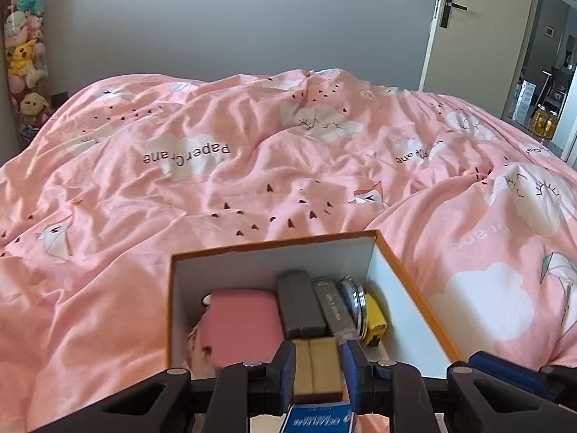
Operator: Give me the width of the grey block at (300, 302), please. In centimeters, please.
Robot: 3.9 cm
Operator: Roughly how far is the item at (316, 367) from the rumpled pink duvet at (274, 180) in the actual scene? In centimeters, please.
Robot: 35.7 cm
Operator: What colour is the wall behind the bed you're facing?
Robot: Grey
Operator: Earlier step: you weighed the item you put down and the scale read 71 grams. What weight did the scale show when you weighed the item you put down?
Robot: The scale showed 71 grams.
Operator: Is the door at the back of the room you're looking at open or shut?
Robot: Open
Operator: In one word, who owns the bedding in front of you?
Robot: Unknown
